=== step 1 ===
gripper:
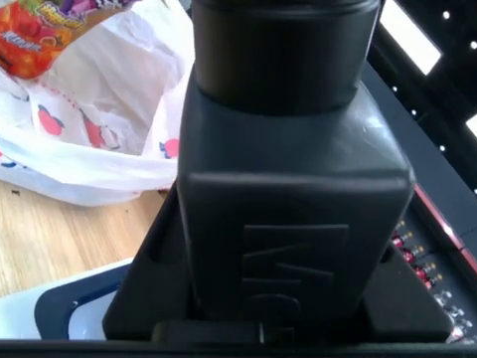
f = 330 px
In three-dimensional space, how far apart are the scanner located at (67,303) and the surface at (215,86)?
approx. 122 mm
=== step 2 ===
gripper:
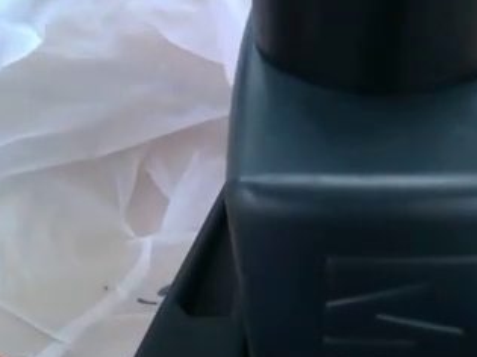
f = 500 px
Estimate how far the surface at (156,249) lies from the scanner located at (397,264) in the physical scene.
approx. 184 mm
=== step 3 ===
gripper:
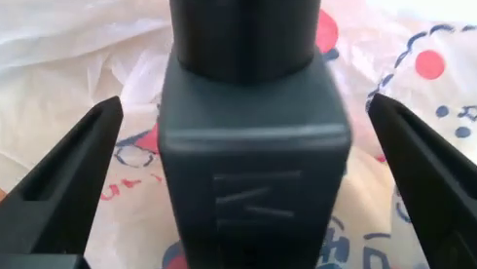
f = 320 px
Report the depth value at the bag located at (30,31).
approx. 183 mm
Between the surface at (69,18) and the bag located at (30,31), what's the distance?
approx. 25 mm
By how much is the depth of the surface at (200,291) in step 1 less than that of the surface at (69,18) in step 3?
119 mm
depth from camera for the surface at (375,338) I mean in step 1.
approx. 65 mm
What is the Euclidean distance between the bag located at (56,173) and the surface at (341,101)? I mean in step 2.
approx. 202 mm
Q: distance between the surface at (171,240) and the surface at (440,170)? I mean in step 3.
approx. 99 mm
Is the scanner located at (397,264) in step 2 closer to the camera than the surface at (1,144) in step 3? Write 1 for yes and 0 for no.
1
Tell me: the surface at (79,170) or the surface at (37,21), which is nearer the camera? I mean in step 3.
the surface at (79,170)
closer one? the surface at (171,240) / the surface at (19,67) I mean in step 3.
the surface at (171,240)
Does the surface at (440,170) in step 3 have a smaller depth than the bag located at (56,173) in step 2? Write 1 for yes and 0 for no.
1
